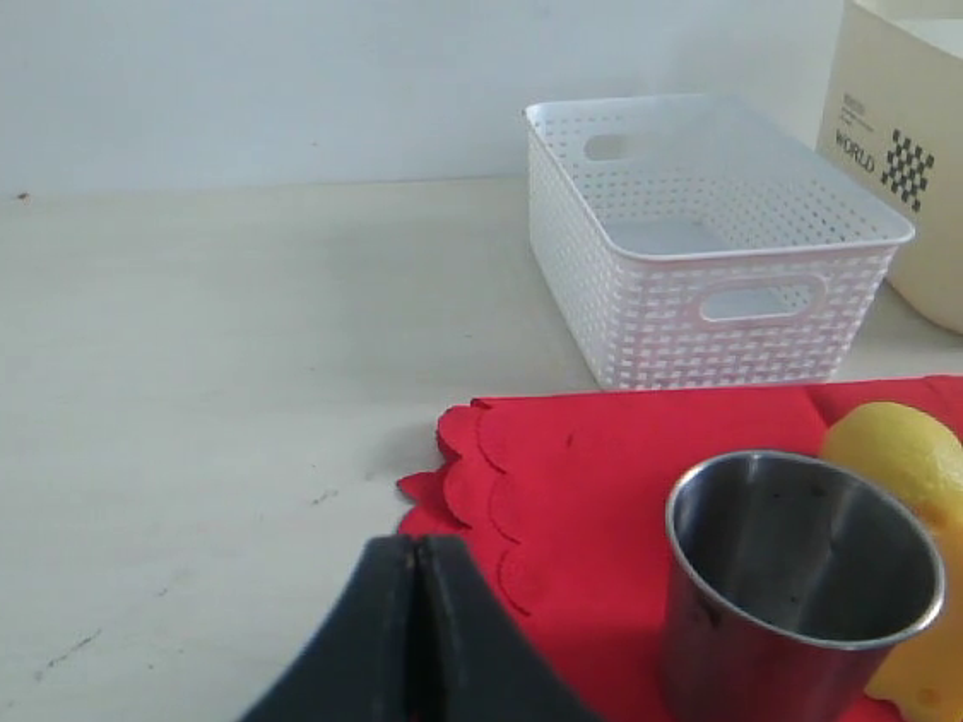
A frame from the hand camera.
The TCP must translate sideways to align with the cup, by 13.3 centimetres to the right.
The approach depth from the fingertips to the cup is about 14.8 centimetres.
